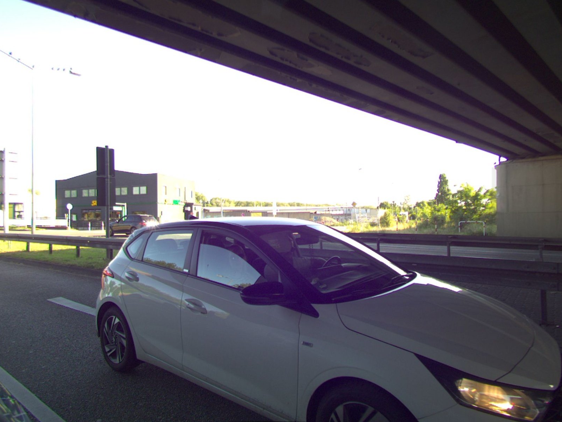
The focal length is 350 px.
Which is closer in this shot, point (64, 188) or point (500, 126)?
point (500, 126)

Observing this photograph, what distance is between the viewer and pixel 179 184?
52981 millimetres

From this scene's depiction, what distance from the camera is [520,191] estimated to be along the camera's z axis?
21.2m

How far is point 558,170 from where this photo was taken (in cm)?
2017

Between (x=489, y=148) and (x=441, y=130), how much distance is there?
562cm

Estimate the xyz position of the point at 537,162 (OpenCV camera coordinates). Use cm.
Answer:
(1477, -270, 2080)

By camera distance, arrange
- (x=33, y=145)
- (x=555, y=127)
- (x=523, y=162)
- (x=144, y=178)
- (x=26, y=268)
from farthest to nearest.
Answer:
(x=144, y=178) > (x=523, y=162) > (x=33, y=145) > (x=555, y=127) > (x=26, y=268)

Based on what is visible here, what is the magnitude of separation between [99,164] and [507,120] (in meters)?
16.4

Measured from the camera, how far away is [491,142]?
1782cm

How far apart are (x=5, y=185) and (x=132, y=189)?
28287 mm

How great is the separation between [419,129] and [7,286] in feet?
48.3

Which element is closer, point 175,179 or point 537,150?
point 537,150

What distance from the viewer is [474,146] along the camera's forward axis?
18793 millimetres

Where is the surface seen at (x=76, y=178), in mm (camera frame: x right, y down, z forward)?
(-30357, -4729, 50706)

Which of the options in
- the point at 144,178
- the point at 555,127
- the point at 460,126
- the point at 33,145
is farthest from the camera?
the point at 144,178

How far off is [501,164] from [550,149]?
255 centimetres

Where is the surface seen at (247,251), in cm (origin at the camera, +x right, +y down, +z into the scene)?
(-41, 48, 420)

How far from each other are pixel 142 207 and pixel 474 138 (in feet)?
135

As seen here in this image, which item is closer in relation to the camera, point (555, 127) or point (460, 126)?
point (460, 126)

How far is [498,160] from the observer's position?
2247 cm

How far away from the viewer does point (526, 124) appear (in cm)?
1459

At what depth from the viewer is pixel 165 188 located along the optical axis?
49203 millimetres

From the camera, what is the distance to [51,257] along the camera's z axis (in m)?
11.6
